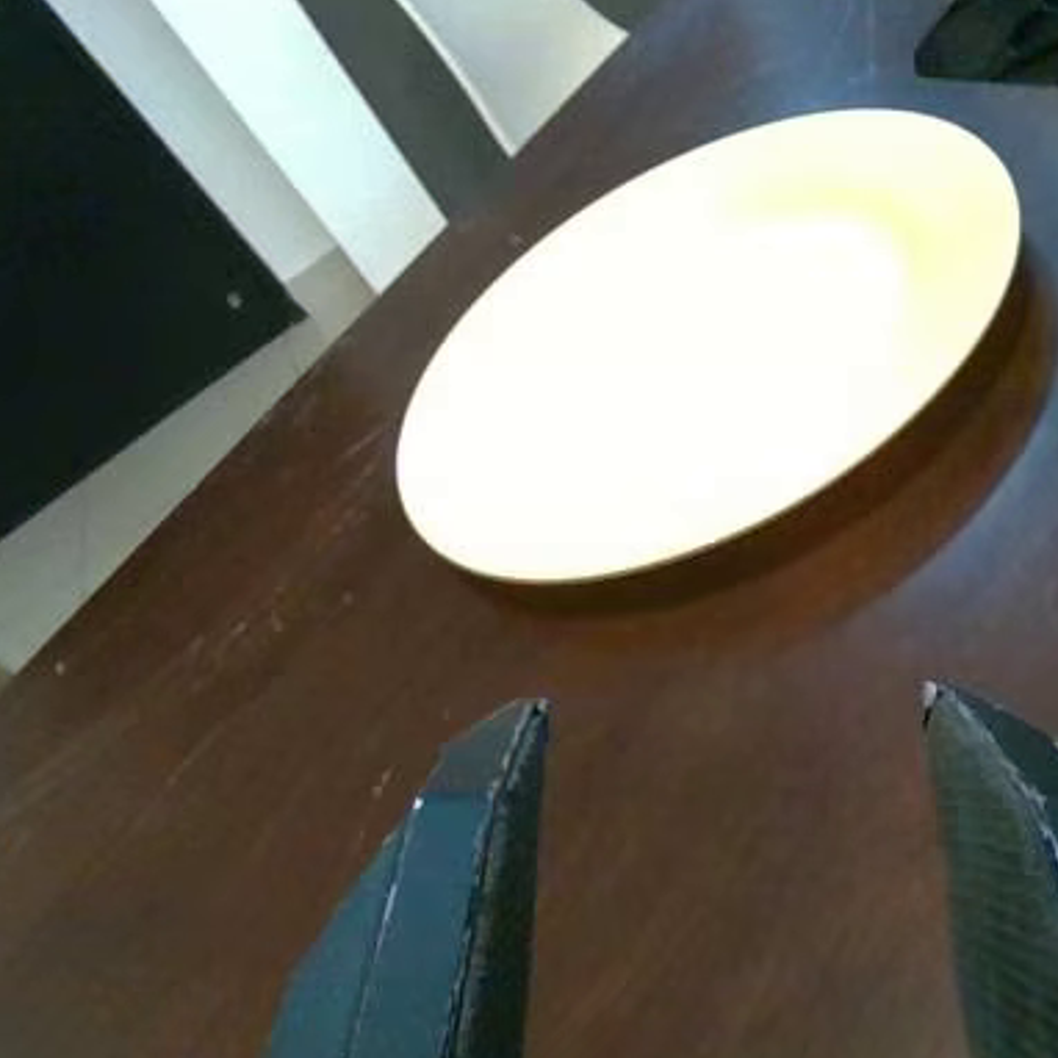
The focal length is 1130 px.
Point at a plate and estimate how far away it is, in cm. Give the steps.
Location: (710, 339)
Opposite edges: (416, 532), (997, 162)
Span in pixels = √((997 − 416)² + (532 − 162)²) = 689 px
Actual span ≈ 20.8 cm
Depth = focal length × actual span ÷ span in pixels = 1130 × 20.8 ÷ 689 = 34.1 cm
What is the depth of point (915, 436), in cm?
29.4
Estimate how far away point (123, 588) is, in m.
0.468
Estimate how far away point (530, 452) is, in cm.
37.3
